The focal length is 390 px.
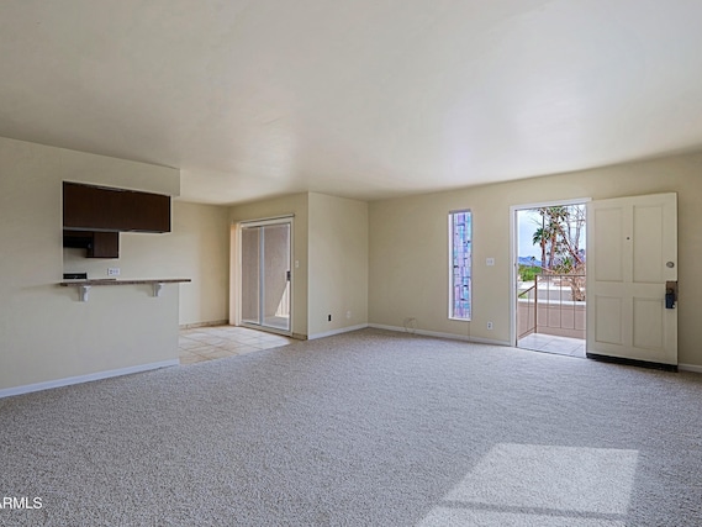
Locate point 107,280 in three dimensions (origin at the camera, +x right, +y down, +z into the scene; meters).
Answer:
(-2.61, 0.19, 4.19)

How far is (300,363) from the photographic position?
15.9ft

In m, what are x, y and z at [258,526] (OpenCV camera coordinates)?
(-0.44, 1.25, 1.86)

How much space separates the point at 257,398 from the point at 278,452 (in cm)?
111

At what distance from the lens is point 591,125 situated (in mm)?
3392

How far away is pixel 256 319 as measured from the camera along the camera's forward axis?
24.8 ft

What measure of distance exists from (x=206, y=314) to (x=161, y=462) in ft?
18.7

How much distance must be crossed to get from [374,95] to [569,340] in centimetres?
549

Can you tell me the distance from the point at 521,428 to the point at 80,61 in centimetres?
382

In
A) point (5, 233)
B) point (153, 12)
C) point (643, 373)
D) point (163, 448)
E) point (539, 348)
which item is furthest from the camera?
point (539, 348)

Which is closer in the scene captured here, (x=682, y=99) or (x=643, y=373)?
(x=682, y=99)

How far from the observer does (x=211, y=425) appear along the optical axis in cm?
301

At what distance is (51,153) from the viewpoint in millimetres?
3904

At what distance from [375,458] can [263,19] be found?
258 centimetres

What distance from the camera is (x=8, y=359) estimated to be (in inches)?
143

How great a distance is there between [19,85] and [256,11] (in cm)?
191

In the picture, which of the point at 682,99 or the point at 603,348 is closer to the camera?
the point at 682,99

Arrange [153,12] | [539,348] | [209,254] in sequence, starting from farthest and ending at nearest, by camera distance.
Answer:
[209,254], [539,348], [153,12]

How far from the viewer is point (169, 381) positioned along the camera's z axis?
411 cm

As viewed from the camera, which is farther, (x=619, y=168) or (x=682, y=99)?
(x=619, y=168)

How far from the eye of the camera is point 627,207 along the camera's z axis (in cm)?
466

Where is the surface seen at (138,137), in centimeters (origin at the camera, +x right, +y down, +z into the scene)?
(-198, -117, 365)

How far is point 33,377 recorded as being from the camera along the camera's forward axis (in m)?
3.78
